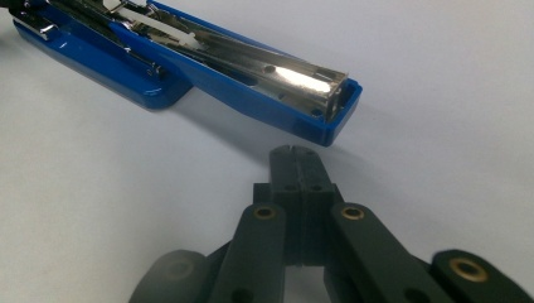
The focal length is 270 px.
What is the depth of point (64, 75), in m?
0.154
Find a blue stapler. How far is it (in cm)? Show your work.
Location: (153, 52)
Opposite edges: (157, 109), (191, 17)
Size in pixels = sqrt((191 - 157)^2 + (109 - 17)^2) = 98 px
Actual size ≈ 4.6 cm
Depth = focal length * actual size / size in pixels = 270 * 4.6 / 98 = 12.7 cm
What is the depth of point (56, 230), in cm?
10.8
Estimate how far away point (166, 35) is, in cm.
11.9
